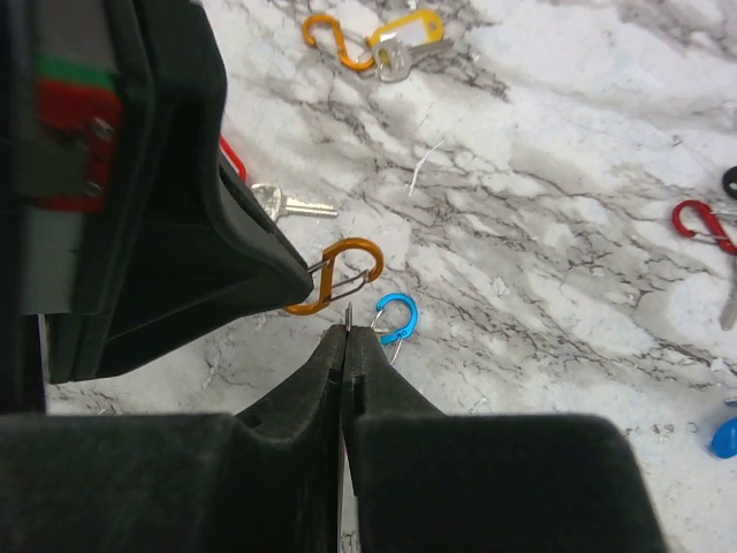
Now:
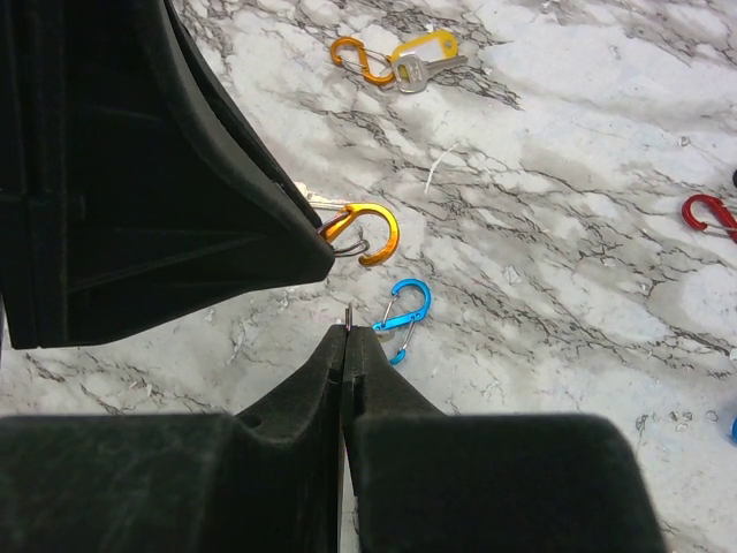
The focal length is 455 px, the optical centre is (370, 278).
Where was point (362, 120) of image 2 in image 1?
[340, 112]
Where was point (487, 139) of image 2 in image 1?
[475, 136]
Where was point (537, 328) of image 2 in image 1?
[525, 343]
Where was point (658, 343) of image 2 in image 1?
[643, 356]
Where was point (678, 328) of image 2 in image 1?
[664, 340]
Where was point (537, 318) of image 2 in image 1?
[525, 332]
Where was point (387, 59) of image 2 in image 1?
[366, 41]
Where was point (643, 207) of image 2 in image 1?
[633, 213]
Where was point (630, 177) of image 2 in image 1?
[621, 180]
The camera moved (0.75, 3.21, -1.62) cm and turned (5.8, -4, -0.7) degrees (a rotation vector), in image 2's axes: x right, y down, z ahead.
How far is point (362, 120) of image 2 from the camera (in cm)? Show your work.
Match in image 1: (340, 112)
Lens distortion: small
Corrected for the turn = (340, 112) rotated by (-5.8, 4, 0.7) degrees = (374, 163)
Parallax in y = 163 - 120 = 43 px
Pixels from centre = 163 - 278 = -115 px
Depth = (focal length * move down - pixels from centre * move ahead) / parallax = (455 * 3.21 - (-115) * (-1.62)) / 43 = (1460.55 - 186.3) / 43 = 1274.25 / 43 = 29.6 cm
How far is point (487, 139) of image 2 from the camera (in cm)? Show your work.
Match in image 1: (475, 136)
Lens distortion: small
Corrected for the turn = (475, 136) rotated by (-5.8, 4, 0.7) degrees = (507, 184)
Parallax in y = 184 - 139 = 45 px
Pixels from centre = 184 - 278 = -94 px
Depth = (focal length * move down - pixels from centre * move ahead) / parallax = (455 * 3.21 - (-94) * (-1.62)) / 45 = (1460.55 - 152.28) / 45 = 1308.27 / 45 = 29.1 cm
